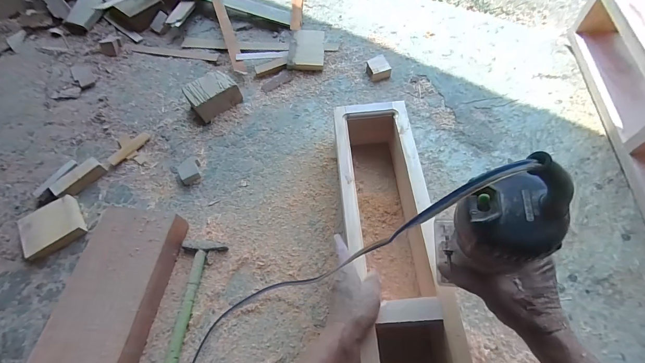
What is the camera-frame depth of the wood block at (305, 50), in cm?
86.8
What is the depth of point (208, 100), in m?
0.788
